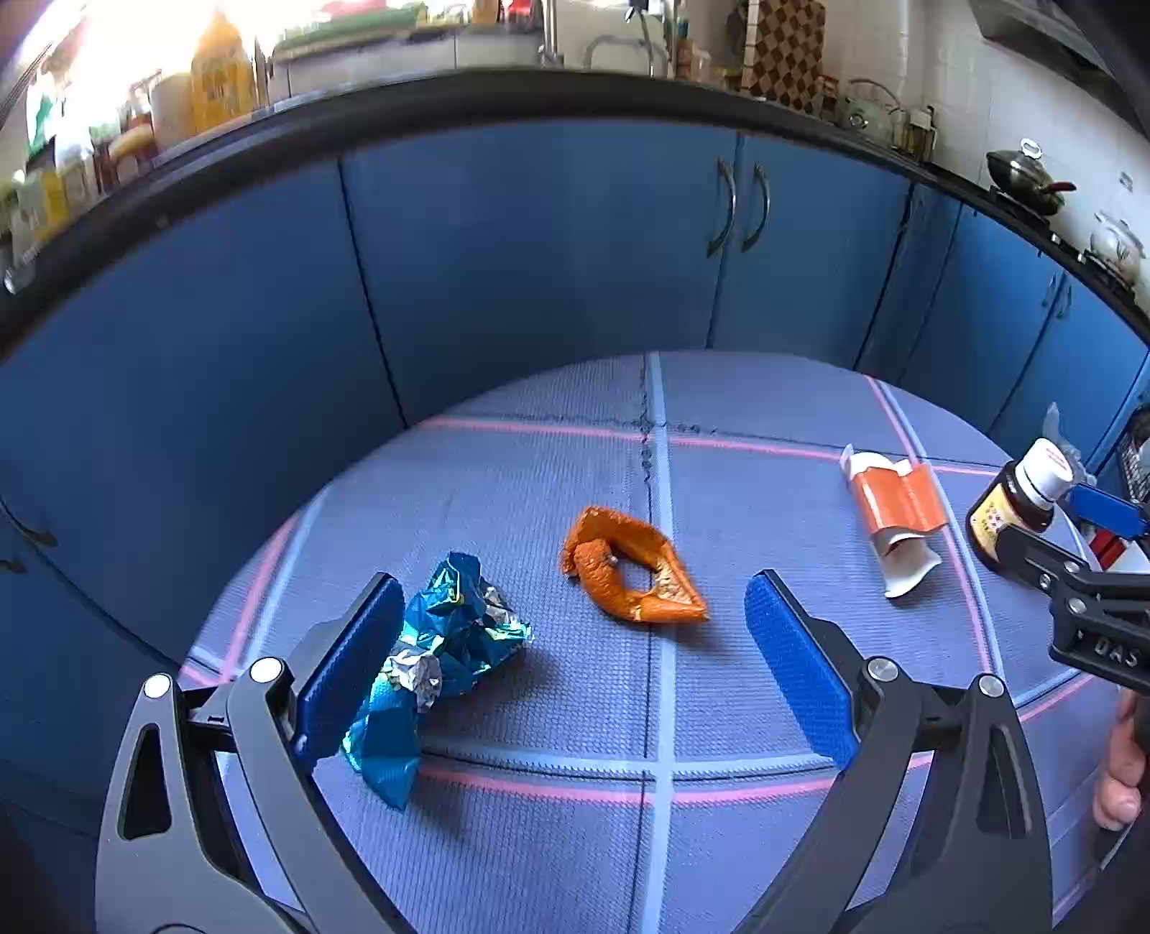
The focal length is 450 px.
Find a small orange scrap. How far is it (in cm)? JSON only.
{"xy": [601, 530], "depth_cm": 16.1}
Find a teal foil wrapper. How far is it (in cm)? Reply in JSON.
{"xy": [461, 630], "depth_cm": 12.7}
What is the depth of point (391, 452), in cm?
21.0
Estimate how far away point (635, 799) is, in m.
0.11
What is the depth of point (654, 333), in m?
0.45
